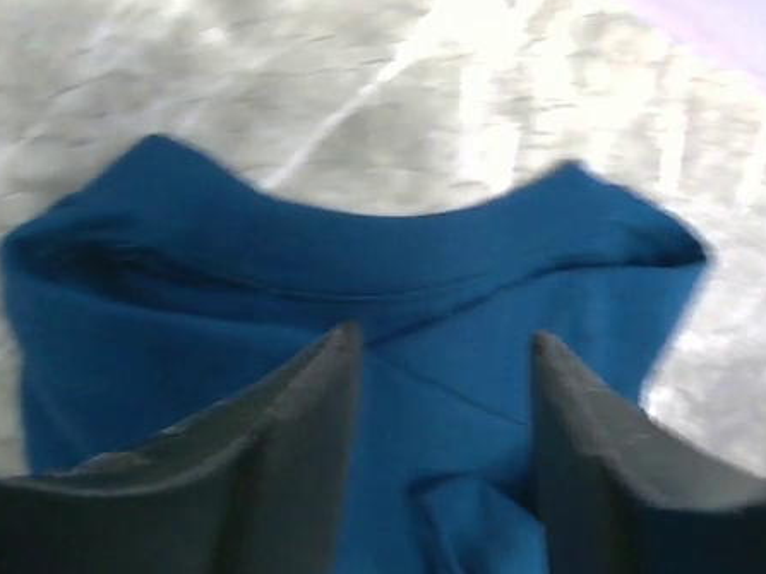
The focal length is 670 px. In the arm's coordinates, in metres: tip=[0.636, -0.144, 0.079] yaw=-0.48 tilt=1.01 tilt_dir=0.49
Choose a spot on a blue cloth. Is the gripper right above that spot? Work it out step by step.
Blue cloth: at (170, 281)
Spot straight below the gripper: (326, 312)
Gap right in the picture ≈ -0.041 m
Gap up in the picture ≈ 0.012 m
Picture right, in the arm's axes = (cos(yaw), sin(yaw)) = (cos(-0.48), sin(-0.48)) = (0.887, -0.462)
Picture up, in the arm's axes = (-sin(yaw), cos(yaw)) = (0.462, 0.887)
Move = gap right * picture right + gap up * picture up = -0.041 * (0.887, -0.462) + 0.012 * (0.462, 0.887) = (-0.031, 0.030) m
New position = tip + move = (0.636, -0.144) + (-0.031, 0.030) = (0.605, -0.114) m
Distance to move = sqrt((-0.031)^2 + 0.030^2) = 0.043 m
Lined up (within 0.02 m)? 0.043 >= 0.02, so no
